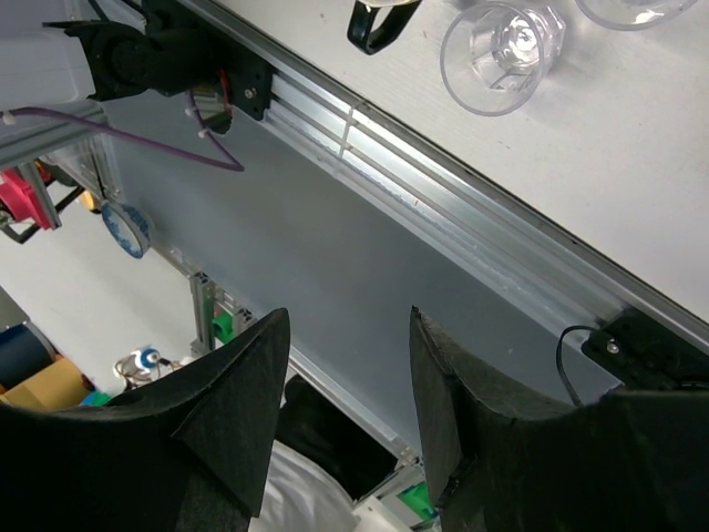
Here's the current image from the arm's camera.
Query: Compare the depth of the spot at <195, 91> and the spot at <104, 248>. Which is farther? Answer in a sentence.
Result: The spot at <104, 248> is more distant.
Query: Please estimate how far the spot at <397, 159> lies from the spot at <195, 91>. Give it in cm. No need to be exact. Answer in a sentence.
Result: It comes to 30 cm.
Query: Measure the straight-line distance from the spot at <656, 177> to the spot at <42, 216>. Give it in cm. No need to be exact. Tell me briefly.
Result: roughly 145 cm
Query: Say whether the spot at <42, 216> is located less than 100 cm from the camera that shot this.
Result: No.
